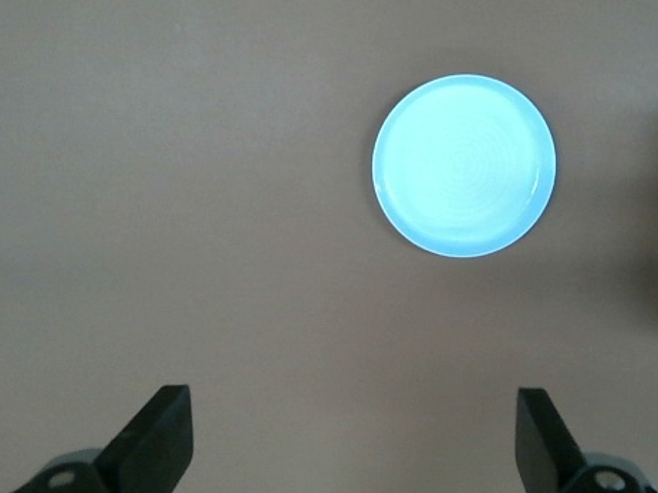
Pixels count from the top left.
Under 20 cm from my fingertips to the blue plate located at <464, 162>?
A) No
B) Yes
A

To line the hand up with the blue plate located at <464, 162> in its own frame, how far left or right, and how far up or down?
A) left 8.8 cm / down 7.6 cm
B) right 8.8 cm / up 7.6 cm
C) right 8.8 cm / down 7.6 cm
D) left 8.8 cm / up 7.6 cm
B

